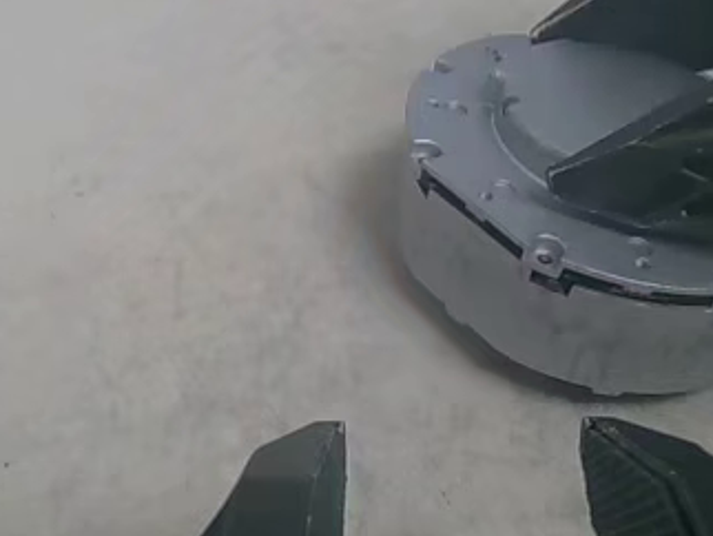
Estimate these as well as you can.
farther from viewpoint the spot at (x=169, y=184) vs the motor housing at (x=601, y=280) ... The spot at (x=169, y=184).
